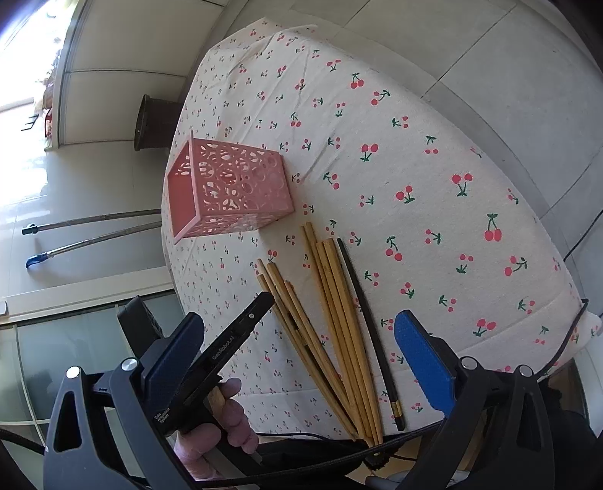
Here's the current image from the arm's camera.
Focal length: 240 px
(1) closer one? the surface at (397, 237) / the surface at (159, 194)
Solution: the surface at (397, 237)
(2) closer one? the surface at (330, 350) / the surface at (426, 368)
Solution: the surface at (426, 368)
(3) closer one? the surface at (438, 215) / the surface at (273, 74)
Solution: the surface at (438, 215)
